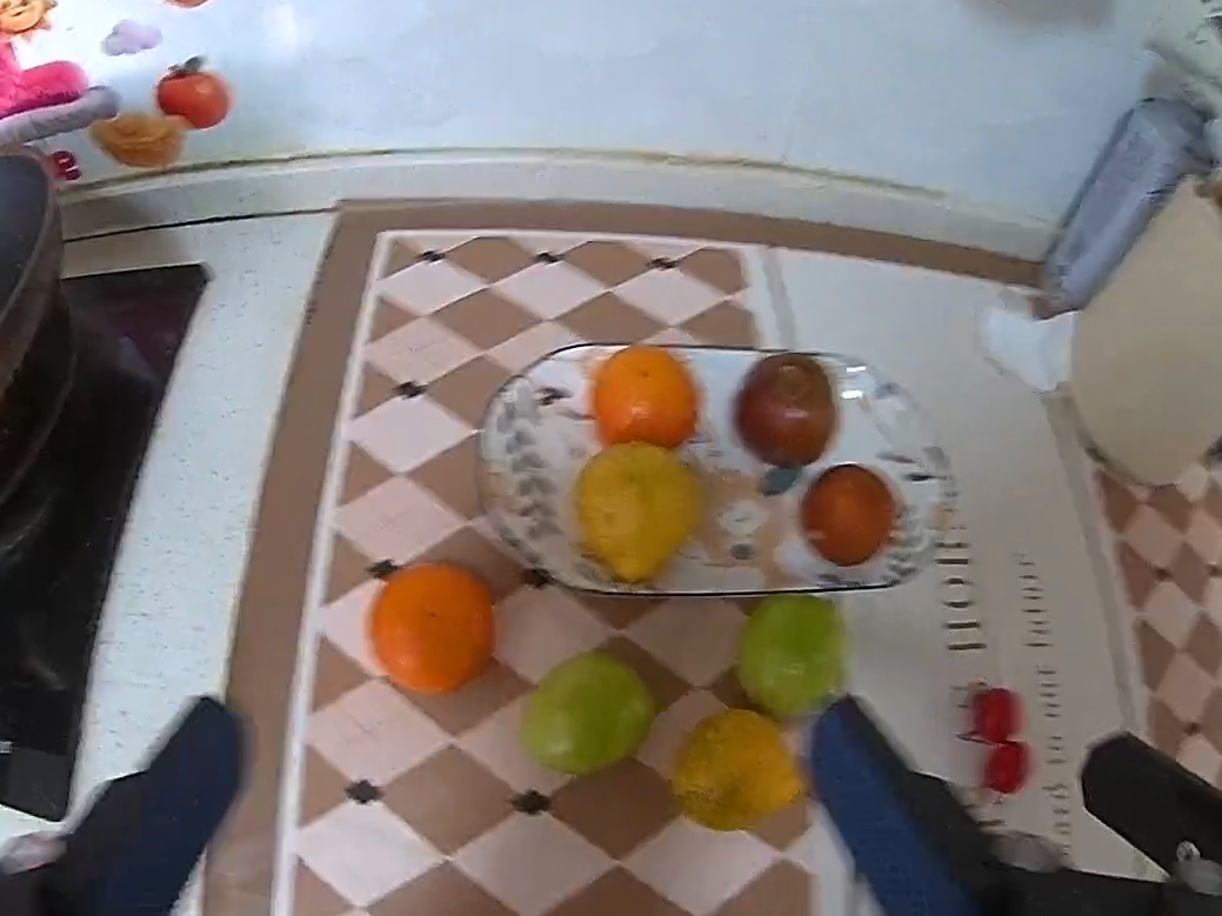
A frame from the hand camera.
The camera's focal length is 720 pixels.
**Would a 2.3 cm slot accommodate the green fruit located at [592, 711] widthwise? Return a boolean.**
false

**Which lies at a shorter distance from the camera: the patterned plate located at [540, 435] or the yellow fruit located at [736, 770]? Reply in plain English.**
The yellow fruit is nearer.

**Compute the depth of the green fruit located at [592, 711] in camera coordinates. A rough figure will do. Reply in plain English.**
It's 31 cm away.

